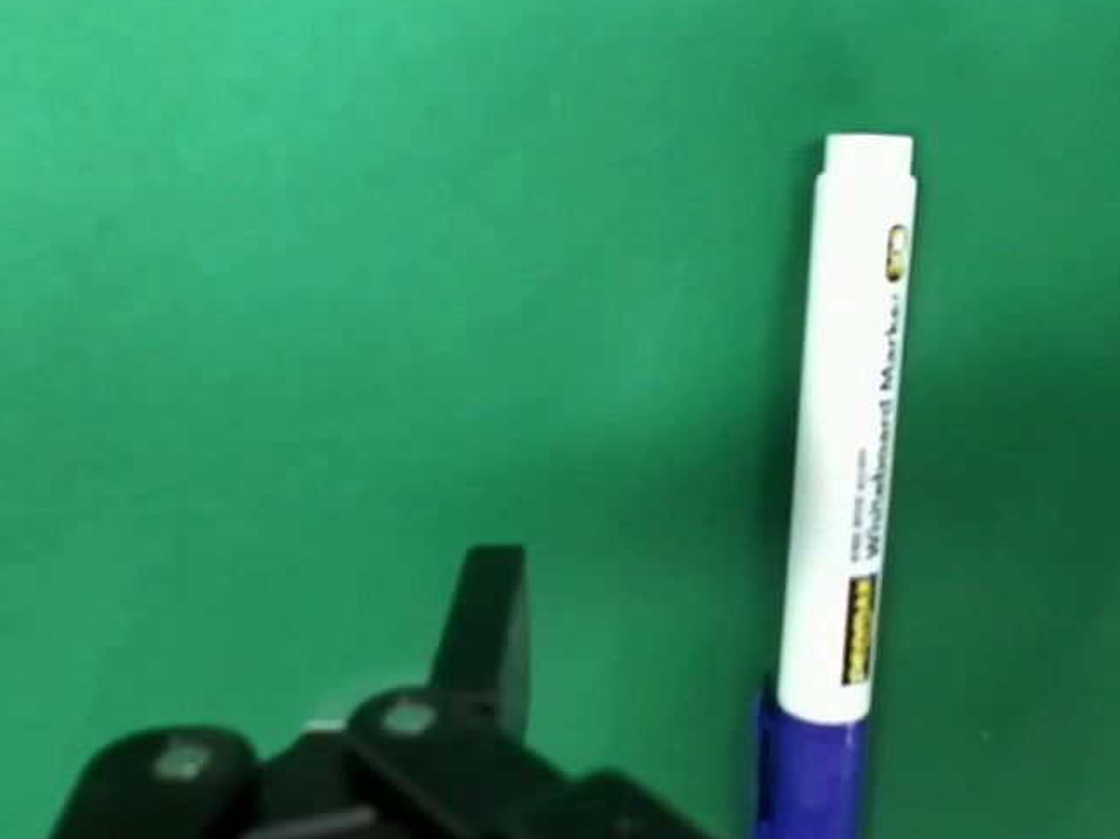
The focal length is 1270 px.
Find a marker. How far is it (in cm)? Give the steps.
Position in the image: (813, 704)
Endpoints: (793, 503), (886, 513)
Apparent size = √((886 - 793)² + (513 - 503)²) = 94 px
Actual size ≈ 1.5 cm
Depth = focal length · actual size / apparent size = 1270 · 1.5 / 94 = 20.3 cm
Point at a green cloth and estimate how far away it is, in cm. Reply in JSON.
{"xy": [167, 175], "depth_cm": 19.4}
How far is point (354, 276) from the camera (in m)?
0.199
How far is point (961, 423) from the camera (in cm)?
20.9
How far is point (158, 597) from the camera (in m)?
0.212
